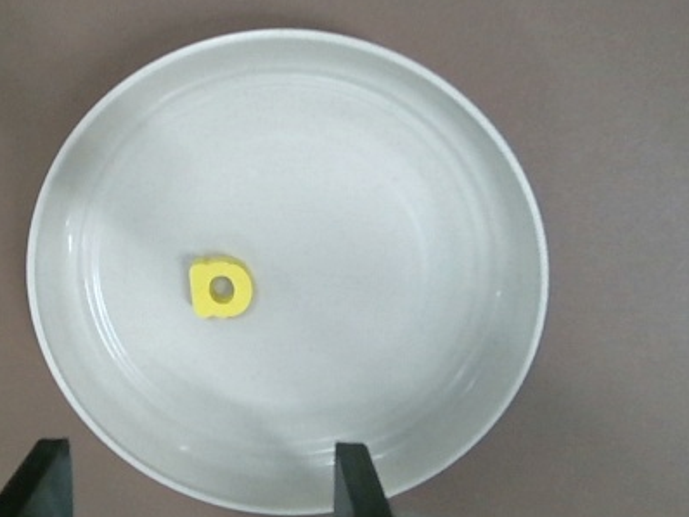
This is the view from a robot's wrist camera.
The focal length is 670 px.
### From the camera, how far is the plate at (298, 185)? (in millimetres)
265 mm.

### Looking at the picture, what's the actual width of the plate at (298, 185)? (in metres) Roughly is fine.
0.20 m.

